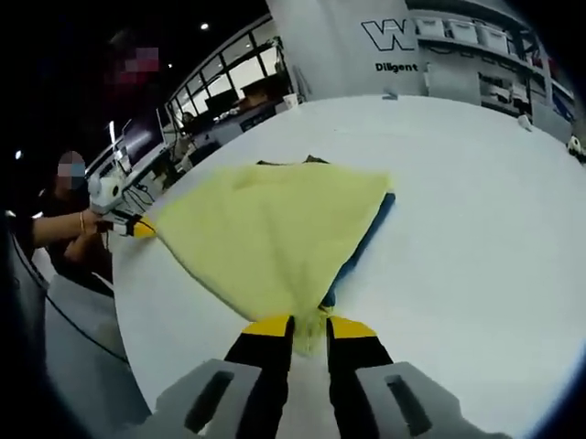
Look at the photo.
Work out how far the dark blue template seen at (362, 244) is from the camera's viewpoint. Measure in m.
The camera is 0.178 metres from the dark blue template seen at (362, 244).

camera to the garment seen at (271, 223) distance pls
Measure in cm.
Roughly 22.3 centimetres.

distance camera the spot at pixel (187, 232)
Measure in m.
Depth: 0.279 metres.

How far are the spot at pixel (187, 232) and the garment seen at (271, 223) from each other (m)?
roughly 0.162 metres

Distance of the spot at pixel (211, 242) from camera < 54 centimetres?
yes

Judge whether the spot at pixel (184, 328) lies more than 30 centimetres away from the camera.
no

